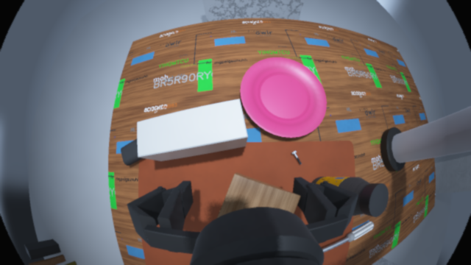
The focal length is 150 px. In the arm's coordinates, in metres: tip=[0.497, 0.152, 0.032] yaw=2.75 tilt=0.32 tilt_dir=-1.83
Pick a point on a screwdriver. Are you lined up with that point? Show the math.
Screwdriver: at (351, 235)
Where the gripper would land: (242, 185)
Error right in the image: about 0.175 m
Error up in the image: about -0.105 m
Image right, in the arm's axes = (cos(yaw), sin(yaw)) = (cos(2.75), sin(2.75)) = (-0.924, 0.382)
Image up, in the arm's axes = (-sin(yaw), cos(yaw)) = (-0.382, -0.924)
Move = error right * image right + error up * image up = 0.175 * (-0.924, 0.382) + (-0.105) * (-0.382, -0.924) = (-0.122, 0.164) m
Goal = tip + move = (0.497, 0.152) + (-0.122, 0.164) = (0.375, 0.316) m
Distance to move = sqrt((-0.122)^2 + 0.164^2) = 0.204 m
Lined up (within 0.02 m)? 0.204 >= 0.02, so no
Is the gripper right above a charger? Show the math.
Charger: at (130, 153)
Where the gripper would land: (242, 185)
Error right in the image: about -0.168 m
Error up in the image: about 0.041 m
Image right, in the arm's axes = (cos(yaw), sin(yaw)) = (cos(2.75), sin(2.75)) = (-0.924, 0.382)
Image up, in the arm's axes = (-sin(yaw), cos(yaw)) = (-0.382, -0.924)
Move = error right * image right + error up * image up = -0.168 * (-0.924, 0.382) + 0.041 * (-0.382, -0.924) = (0.140, -0.102) m
Goal = tip + move = (0.497, 0.152) + (0.140, -0.102) = (0.637, 0.050) m
Distance to move = sqrt(0.140^2 + (-0.102)^2) = 0.173 m
Lined up (within 0.02 m)? 0.173 >= 0.02, so no
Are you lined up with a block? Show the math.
Block: at (193, 132)
Where the gripper would land: (242, 185)
Error right in the image: about -0.051 m
Error up in the image: about 0.061 m
Image right, in the arm's axes = (cos(yaw), sin(yaw)) = (cos(2.75), sin(2.75)) = (-0.924, 0.382)
Image up, in the arm's axes = (-sin(yaw), cos(yaw)) = (-0.382, -0.924)
Move = error right * image right + error up * image up = -0.051 * (-0.924, 0.382) + 0.061 * (-0.382, -0.924) = (0.024, -0.076) m
Goal = tip + move = (0.497, 0.152) + (0.024, -0.076) = (0.521, 0.076) m
Distance to move = sqrt(0.024^2 + (-0.076)^2) = 0.080 m
Lined up (within 0.02 m)? 0.080 >= 0.02, so no
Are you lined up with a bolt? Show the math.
Bolt: at (294, 153)
Where the gripper would land: (242, 185)
Error right in the image: about 0.074 m
Error up in the image: about 0.041 m
Image right, in the arm's axes = (cos(yaw), sin(yaw)) = (cos(2.75), sin(2.75)) = (-0.924, 0.382)
Image up, in the arm's axes = (-sin(yaw), cos(yaw)) = (-0.382, -0.924)
Move = error right * image right + error up * image up = 0.074 * (-0.924, 0.382) + 0.041 * (-0.382, -0.924) = (-0.084, -0.010) m
Goal = tip + move = (0.497, 0.152) + (-0.084, -0.010) = (0.413, 0.142) m
Distance to move = sqrt((-0.084)^2 + (-0.010)^2) = 0.085 m
Lined up (within 0.02 m)? 0.085 >= 0.02, so no
